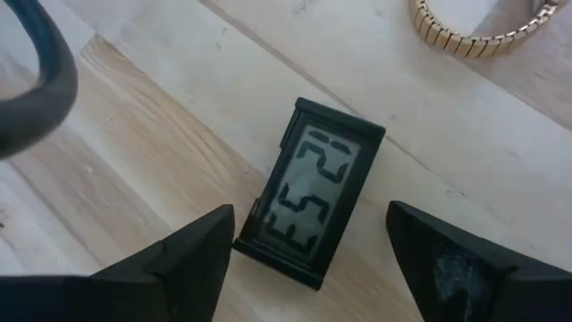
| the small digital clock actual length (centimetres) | 6.3 |
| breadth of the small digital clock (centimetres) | 3.3 |
